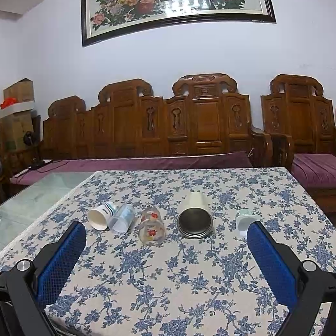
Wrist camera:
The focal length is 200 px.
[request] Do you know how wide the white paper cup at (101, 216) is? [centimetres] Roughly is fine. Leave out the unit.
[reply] 6
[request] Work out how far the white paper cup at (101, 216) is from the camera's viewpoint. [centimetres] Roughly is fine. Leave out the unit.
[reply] 54
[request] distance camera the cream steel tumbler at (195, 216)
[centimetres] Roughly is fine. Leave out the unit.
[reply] 49
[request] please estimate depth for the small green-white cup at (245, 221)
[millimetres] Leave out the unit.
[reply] 458
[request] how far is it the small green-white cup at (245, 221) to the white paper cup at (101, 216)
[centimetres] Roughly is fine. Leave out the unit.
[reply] 39
